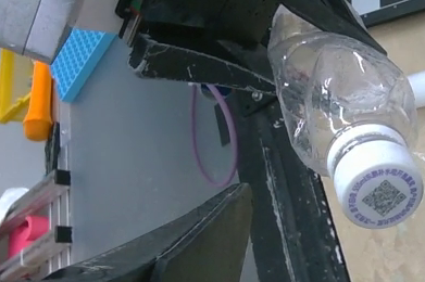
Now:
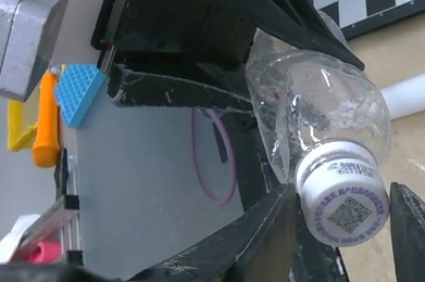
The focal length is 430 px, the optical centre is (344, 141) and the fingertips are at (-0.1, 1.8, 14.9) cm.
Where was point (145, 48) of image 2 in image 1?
[169, 20]
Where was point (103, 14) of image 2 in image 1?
out of view
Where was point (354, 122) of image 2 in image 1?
[386, 106]
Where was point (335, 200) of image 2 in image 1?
[369, 182]
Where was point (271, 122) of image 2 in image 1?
[298, 100]
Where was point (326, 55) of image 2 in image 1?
[353, 40]
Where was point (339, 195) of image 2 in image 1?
[373, 177]
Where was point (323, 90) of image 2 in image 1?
[355, 73]
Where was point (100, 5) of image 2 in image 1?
out of view
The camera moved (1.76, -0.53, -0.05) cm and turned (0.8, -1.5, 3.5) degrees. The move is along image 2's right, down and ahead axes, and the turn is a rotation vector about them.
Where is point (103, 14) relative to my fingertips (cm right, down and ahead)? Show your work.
In image 1: out of view, so can't triangulate
Depth ≈ 19.9 cm
Right of the camera ≈ -11.3 cm
Down from the camera ≈ -6.0 cm
From the fingertips = (right, down, depth) - fingertips = (-11.3, -6.0, 19.9) - (-0.1, 1.8, 14.9) = (-11.2, -7.8, 5.0) cm
Would the fingertips close on that exact spot? no
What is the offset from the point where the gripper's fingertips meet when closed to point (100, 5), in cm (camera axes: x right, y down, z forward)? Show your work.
In image 1: out of view, so can't triangulate
Depth ≈ 19.8 cm
Right of the camera ≈ -11.4 cm
Down from the camera ≈ -6.3 cm
From the fingertips = (right, down, depth) - fingertips = (-11.4, -6.3, 19.8) - (-0.1, 1.8, 14.9) = (-11.3, -8.1, 4.9) cm
Would the fingertips close on that exact spot? no
